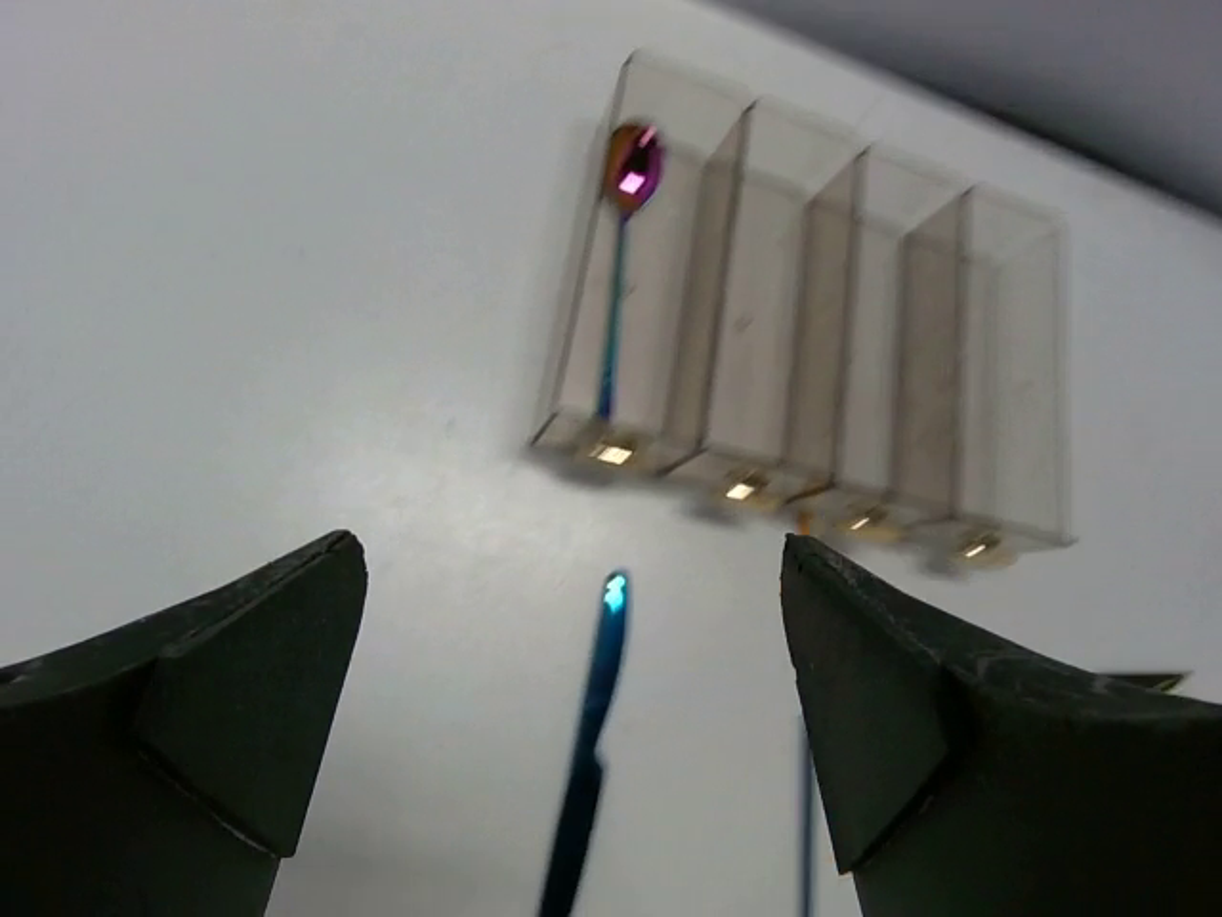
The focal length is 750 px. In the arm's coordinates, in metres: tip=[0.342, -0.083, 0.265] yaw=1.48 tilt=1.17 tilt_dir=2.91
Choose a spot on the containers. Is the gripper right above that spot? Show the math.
Containers: pixel (860, 342)
Spot straight below the gripper: (435, 622)
Offset right in the picture ≈ 0.270 m
Offset up in the picture ≈ 0.191 m
Picture right, in the arm's axes = (cos(yaw), sin(yaw)) = (cos(1.48), sin(1.48)) = (0.091, 0.996)
Picture up, in the arm's axes = (-sin(yaw), cos(yaw)) = (-0.996, 0.091)
Move = offset right × picture right + offset up × picture up = 0.270 × (0.091, 0.996) + 0.191 × (-0.996, 0.091) = (-0.166, 0.286) m
Target = tip + move = (0.342, -0.083) + (-0.166, 0.286) = (0.176, 0.203) m
Distance to move = √((-0.166)² + 0.286²) = 0.331 m
Lined up (within 0.02 m)? 0.331 ≥ 0.02, so no
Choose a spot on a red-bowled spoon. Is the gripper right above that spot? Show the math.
Red-bowled spoon: pixel (634, 169)
Spot straight below the gripper: (435, 622)
Offset right in the picture ≈ 0.100 m
Offset up in the picture ≈ 0.271 m
Picture right, in the arm's axes = (cos(yaw), sin(yaw)) = (cos(1.48), sin(1.48)) = (0.091, 0.996)
Picture up, in the arm's axes = (-sin(yaw), cos(yaw)) = (-0.996, 0.091)
Move = offset right × picture right + offset up × picture up = 0.100 × (0.091, 0.996) + 0.271 × (-0.996, 0.091) = (-0.261, 0.124) m
Target = tip + move = (0.342, -0.083) + (-0.261, 0.124) = (0.081, 0.041) m
Distance to move = √((-0.261)² + 0.124²) = 0.289 m
Lined up (within 0.02 m)? 0.289 ≥ 0.02, so no
